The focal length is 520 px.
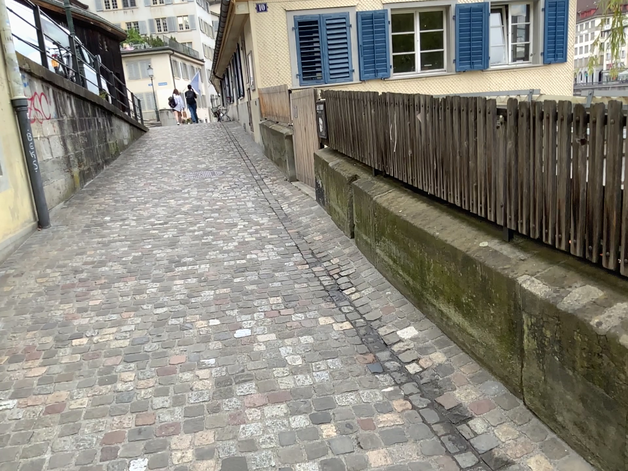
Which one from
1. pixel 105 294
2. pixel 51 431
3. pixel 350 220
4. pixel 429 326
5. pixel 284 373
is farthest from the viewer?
pixel 350 220

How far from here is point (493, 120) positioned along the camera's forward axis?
238 cm

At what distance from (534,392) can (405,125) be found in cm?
187

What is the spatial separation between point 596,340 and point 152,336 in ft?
7.81

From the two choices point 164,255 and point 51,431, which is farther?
point 164,255

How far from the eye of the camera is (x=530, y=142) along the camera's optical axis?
2.14 meters

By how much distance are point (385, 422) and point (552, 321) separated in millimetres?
823

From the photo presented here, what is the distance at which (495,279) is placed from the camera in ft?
7.50

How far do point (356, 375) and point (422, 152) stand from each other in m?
1.42

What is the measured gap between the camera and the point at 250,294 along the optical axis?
3662 millimetres

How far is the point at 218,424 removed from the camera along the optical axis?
2293 millimetres

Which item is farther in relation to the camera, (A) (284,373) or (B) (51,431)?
(A) (284,373)

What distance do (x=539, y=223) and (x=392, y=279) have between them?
150 cm

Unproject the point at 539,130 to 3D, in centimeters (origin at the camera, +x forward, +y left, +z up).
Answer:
(207, -92, 42)

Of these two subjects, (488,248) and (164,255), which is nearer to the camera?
(488,248)

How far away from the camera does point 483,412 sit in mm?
2248

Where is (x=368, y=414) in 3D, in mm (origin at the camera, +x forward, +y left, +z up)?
(2318, -265, -797)

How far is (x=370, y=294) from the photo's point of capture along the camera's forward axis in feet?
11.5

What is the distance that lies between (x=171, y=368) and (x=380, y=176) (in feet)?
7.29

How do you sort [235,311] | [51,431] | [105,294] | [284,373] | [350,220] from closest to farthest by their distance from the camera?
[51,431] < [284,373] < [235,311] < [105,294] < [350,220]

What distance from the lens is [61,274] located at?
13.9 feet

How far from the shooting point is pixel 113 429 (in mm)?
2289

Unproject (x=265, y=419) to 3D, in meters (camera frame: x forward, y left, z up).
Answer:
(2.31, 0.19, -0.82)
